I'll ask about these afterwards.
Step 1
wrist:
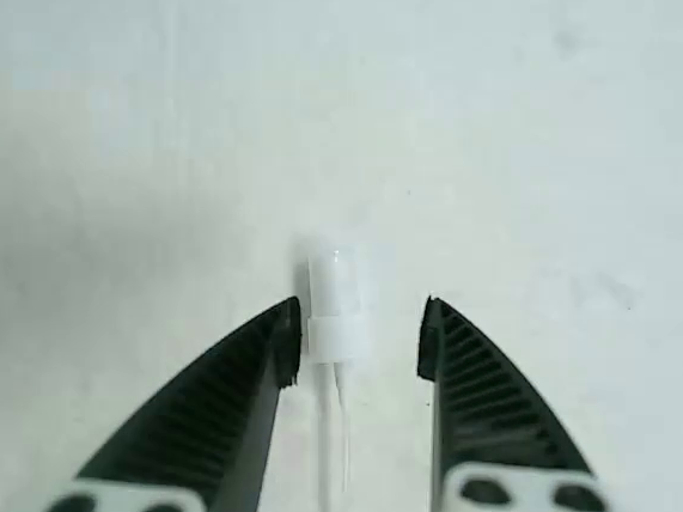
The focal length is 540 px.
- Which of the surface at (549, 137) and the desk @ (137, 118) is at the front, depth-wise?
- the desk @ (137, 118)
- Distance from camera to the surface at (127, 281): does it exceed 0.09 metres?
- yes
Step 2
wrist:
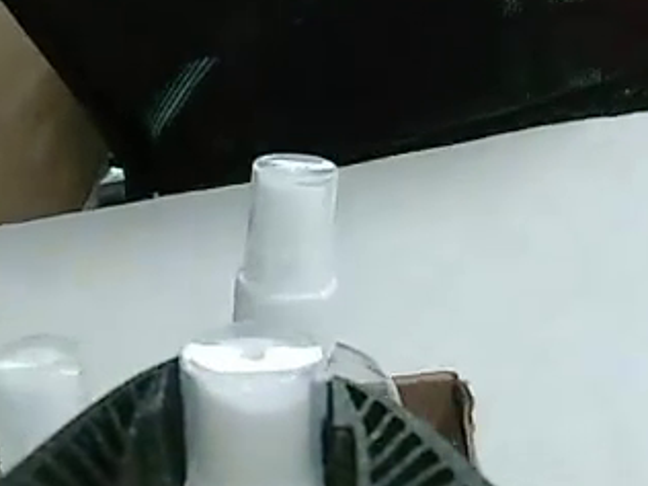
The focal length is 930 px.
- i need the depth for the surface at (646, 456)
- 0.341 metres
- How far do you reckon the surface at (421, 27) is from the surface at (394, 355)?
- 0.281 metres
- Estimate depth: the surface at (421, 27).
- 0.620 metres
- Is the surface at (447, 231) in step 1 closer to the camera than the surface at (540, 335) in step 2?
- yes
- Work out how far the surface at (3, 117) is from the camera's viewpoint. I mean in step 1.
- 0.214 metres
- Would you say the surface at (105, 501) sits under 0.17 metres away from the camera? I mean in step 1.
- yes
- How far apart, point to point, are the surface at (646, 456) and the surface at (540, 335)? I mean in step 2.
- 0.076 metres
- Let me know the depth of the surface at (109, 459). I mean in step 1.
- 0.085 metres
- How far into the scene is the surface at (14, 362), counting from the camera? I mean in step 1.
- 0.209 metres
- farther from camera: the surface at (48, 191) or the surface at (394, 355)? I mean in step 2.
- the surface at (48, 191)
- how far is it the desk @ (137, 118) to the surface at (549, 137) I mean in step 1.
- 0.186 metres
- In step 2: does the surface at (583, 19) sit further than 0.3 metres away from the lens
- yes
